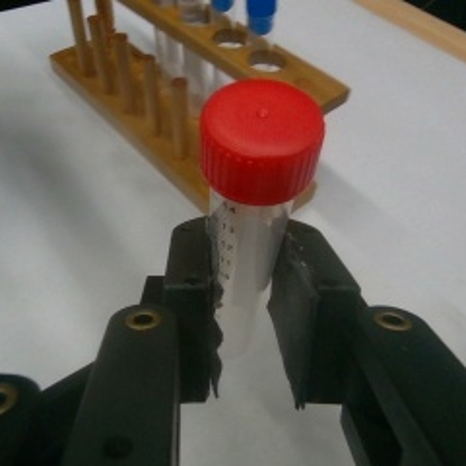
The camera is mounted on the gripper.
Along the viewing direction, how far away is the red cap in cm? Round it.
6
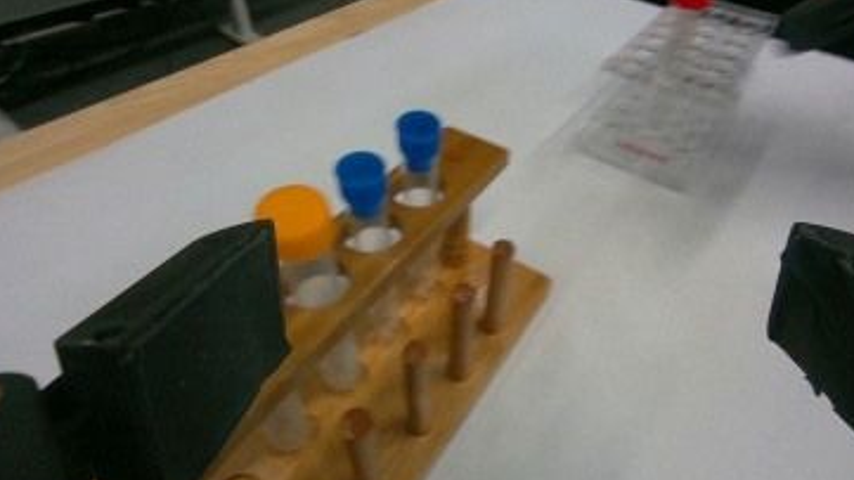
Along the viewing direction, how far away is the blue cap @ x=419, y=124 in cm? Round it.
18
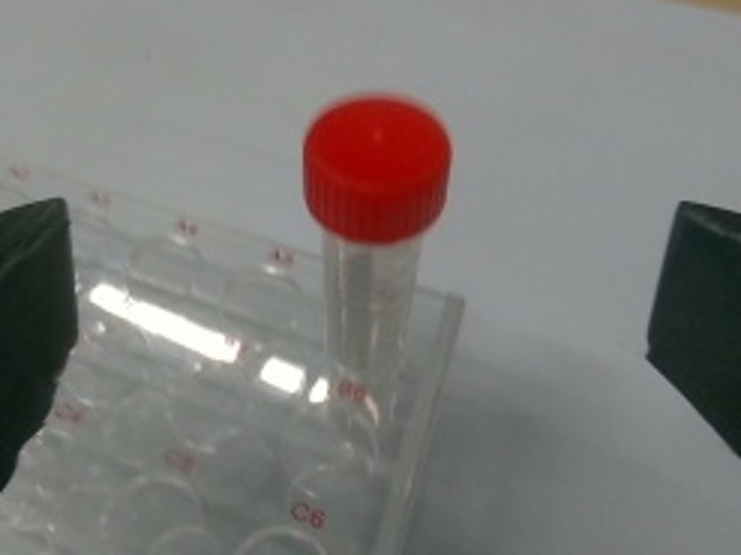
Along the viewing direction, how far away is the red cap in cm? Round it.
9
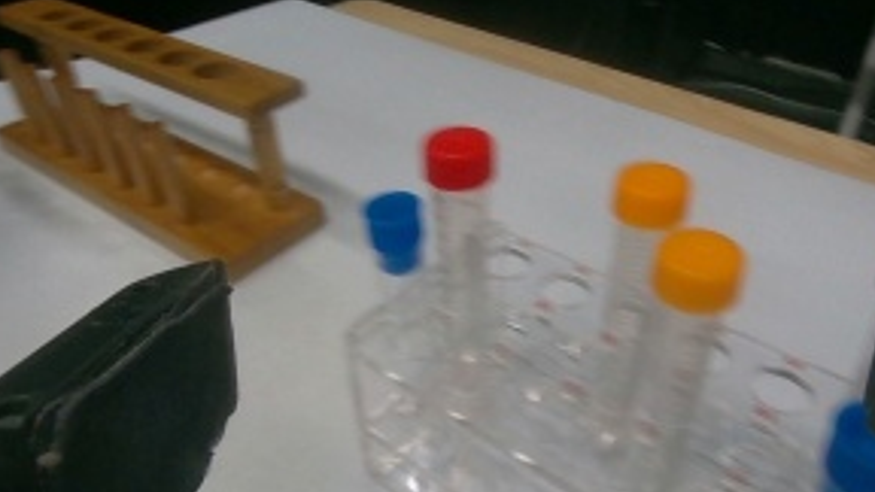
Along the viewing direction, how far away is the red cap @ x=457, y=147 in cm? Round it.
18
